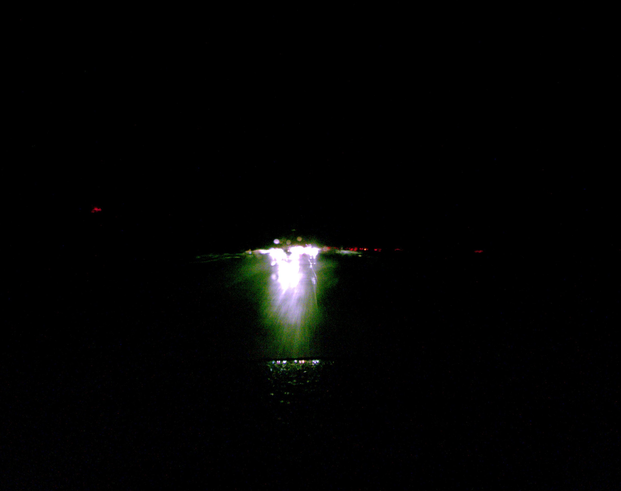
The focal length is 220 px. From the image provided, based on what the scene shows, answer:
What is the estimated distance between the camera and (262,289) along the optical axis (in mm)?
9080

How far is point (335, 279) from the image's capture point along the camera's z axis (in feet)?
36.4

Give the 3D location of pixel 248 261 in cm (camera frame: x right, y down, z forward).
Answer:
(-837, 178, 2869)

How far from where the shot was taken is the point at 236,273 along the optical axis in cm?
1505

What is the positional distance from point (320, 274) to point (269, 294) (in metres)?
5.58

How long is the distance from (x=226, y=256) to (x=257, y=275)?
111ft

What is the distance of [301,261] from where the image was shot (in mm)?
25947

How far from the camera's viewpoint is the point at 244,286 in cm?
997

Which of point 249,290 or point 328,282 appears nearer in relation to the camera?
point 249,290

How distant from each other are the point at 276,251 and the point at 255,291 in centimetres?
6064

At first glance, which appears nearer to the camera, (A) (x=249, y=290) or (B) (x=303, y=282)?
(A) (x=249, y=290)

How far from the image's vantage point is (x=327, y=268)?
16.6m

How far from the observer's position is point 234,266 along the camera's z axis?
70.3 feet

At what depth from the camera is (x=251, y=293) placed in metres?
8.29

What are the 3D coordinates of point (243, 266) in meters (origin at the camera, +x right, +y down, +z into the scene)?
(-6.48, 1.78, 20.68)

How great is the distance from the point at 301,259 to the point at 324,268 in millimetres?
12244

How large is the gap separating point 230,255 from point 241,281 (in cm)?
3892

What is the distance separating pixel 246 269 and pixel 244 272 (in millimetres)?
2394

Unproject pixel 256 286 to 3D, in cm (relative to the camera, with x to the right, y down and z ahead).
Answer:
(-243, 172, 969)

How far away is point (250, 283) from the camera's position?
34.7 ft
